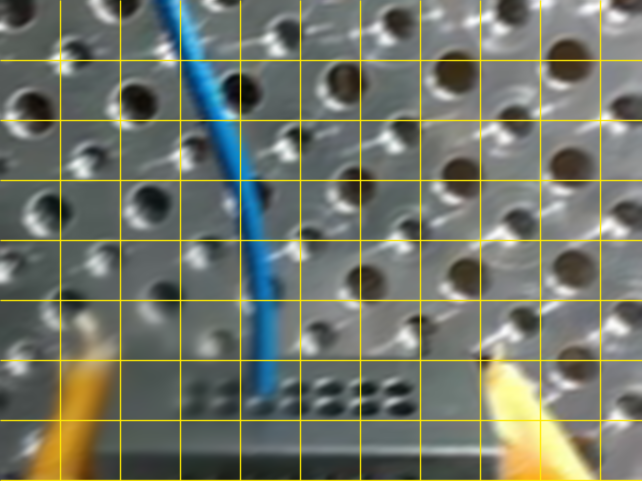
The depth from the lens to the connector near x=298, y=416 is 11.6 centimeters.
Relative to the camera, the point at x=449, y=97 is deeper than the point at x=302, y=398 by 8.6 centimeters.
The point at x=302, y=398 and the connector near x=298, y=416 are 0.3 centimeters apart.
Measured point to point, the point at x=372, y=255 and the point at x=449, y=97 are 3.4 centimeters apart.
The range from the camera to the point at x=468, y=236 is 21.3 centimeters.
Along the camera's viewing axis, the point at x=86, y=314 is 22.2 centimeters out.
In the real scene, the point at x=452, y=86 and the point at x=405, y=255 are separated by 3.4 centimeters, point to point.
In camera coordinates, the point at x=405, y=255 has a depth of 21.5 centimeters.
